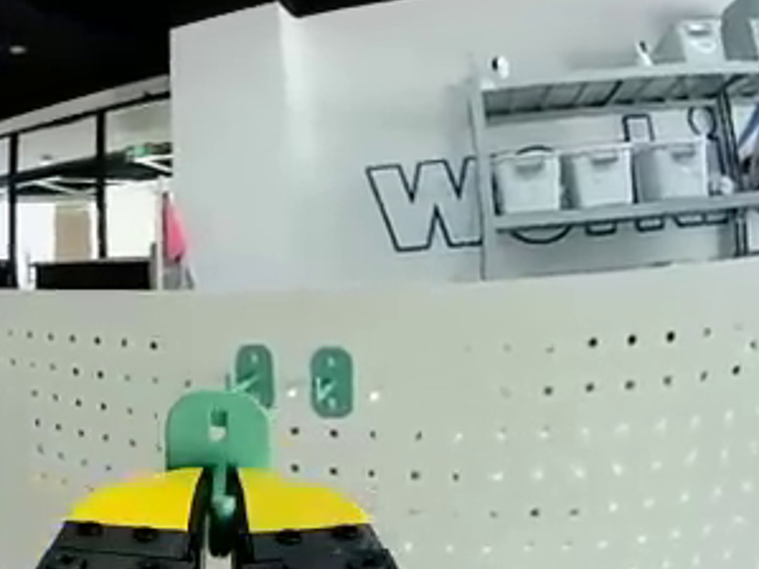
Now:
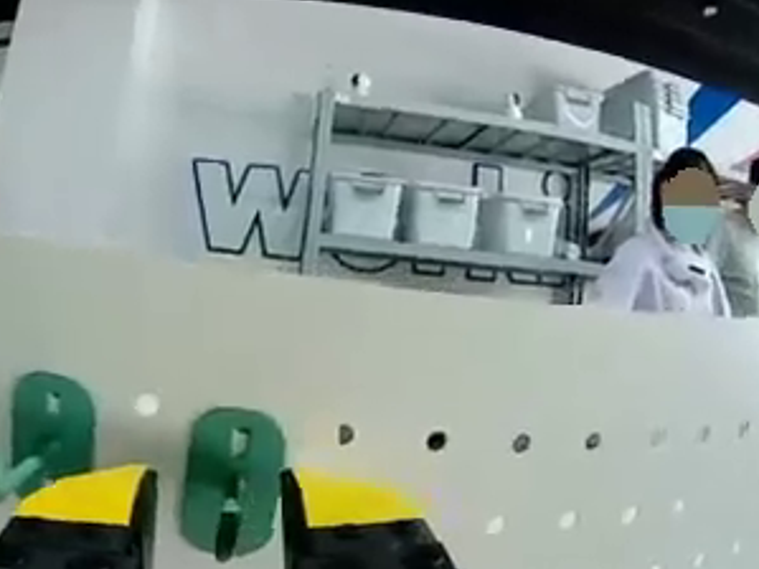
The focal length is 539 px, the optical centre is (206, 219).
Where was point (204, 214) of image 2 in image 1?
[387, 218]
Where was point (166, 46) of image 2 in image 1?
[314, 69]
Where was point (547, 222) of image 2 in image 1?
[697, 161]
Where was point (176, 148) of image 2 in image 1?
[347, 162]
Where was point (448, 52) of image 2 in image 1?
[571, 12]
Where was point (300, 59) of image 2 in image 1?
[441, 53]
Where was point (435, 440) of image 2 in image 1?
[501, 347]
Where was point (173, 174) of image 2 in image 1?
[350, 185]
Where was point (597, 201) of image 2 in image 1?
[742, 127]
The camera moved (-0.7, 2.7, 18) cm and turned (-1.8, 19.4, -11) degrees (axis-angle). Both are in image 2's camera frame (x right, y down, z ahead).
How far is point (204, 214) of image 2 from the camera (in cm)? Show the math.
Same point in image 1: (387, 218)
Lens distortion: too large to triangulate
Depth ~ 267.4 cm
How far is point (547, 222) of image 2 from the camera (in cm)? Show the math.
Same point in image 1: (697, 161)
Lens distortion: too large to triangulate
Depth ~ 190.9 cm
